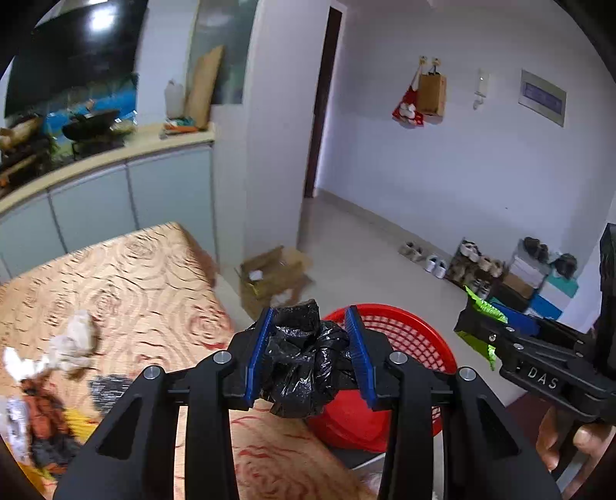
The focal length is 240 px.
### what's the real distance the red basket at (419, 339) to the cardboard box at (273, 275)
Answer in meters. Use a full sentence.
The real-world distance between the red basket at (419, 339) and the cardboard box at (273, 275) is approximately 0.790 m.

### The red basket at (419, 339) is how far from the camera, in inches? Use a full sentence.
The red basket at (419, 339) appears at a camera distance of 12.0 in.

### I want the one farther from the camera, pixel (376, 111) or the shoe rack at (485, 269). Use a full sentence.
Between pixel (376, 111) and the shoe rack at (485, 269), the object deeper in the scene is pixel (376, 111).

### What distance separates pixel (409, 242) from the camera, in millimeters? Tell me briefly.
The camera sees pixel (409, 242) at a depth of 1765 mm.

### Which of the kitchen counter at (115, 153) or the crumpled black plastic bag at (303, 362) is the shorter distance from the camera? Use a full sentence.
Between the kitchen counter at (115, 153) and the crumpled black plastic bag at (303, 362), the one more in the foreground is the crumpled black plastic bag.

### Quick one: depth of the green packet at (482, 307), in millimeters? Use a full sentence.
The camera is separated from the green packet at (482, 307) by 140 mm.

